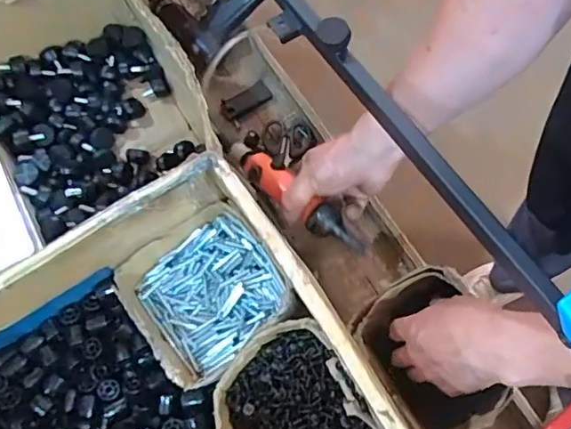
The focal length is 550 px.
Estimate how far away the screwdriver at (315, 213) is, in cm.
63.7
